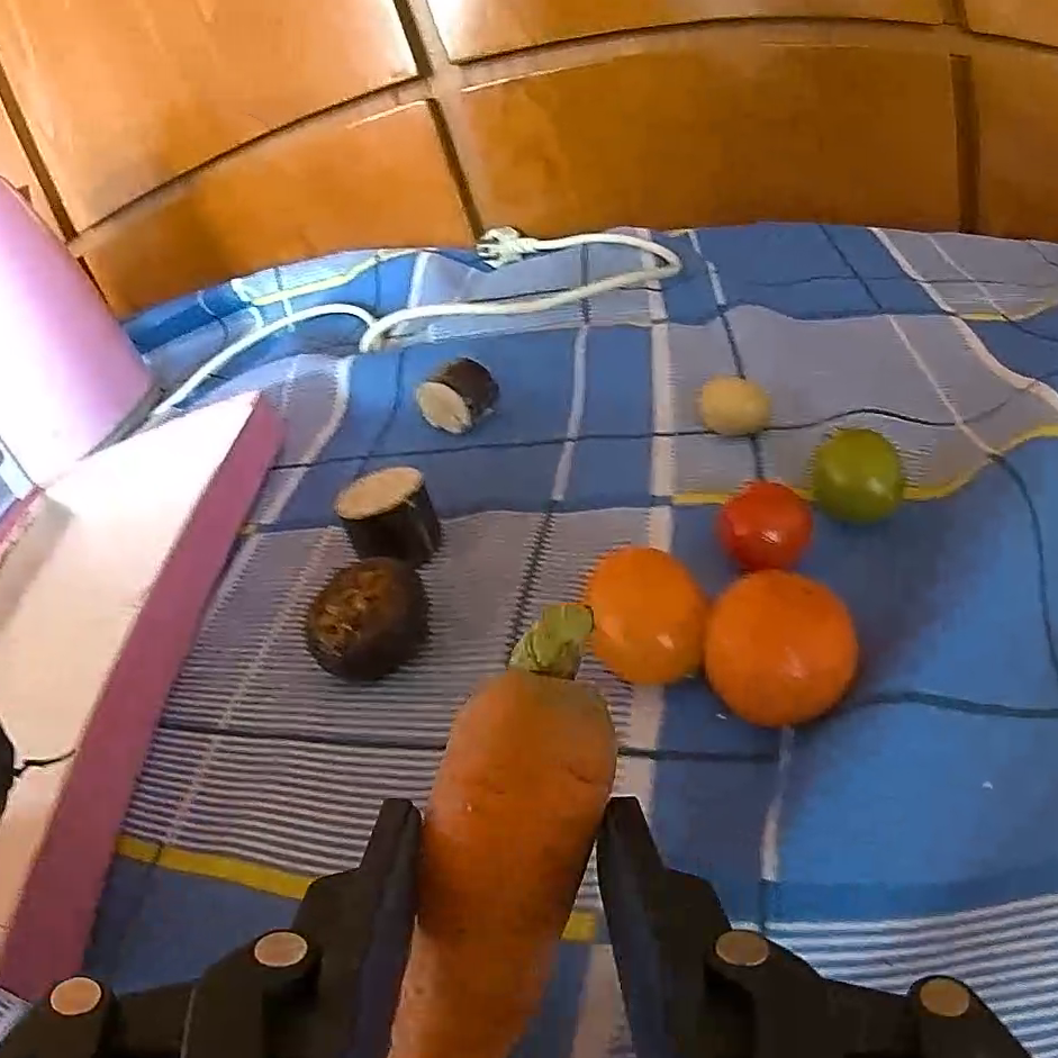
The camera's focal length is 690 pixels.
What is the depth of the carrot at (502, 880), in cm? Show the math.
Actual size: about 2.6 cm
Edges: (420, 854), (571, 903)
Apparent size = sqrt((571 - 420)^2 + (903 - 854)^2) = 159 px
Distance from the camera = focal length * actual size / apparent size = 690 * 2.6 / 159 = 11.3 cm
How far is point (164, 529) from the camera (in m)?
0.312
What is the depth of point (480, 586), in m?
0.233
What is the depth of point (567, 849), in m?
0.108
